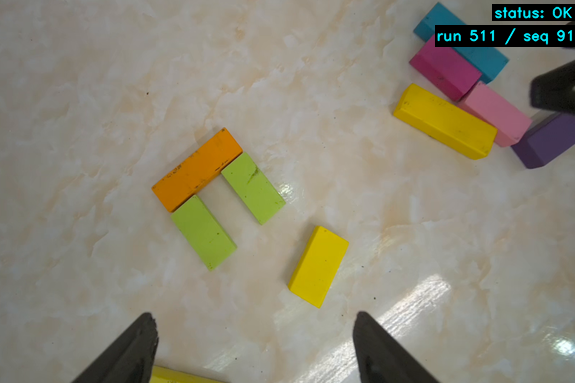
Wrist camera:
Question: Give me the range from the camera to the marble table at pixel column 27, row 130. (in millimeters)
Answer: 243 millimetres

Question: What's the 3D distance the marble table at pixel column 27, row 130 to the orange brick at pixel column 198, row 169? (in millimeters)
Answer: 182 millimetres

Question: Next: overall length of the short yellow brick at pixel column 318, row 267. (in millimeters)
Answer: 60 millimetres

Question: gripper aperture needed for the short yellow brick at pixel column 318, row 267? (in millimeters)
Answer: 33 millimetres

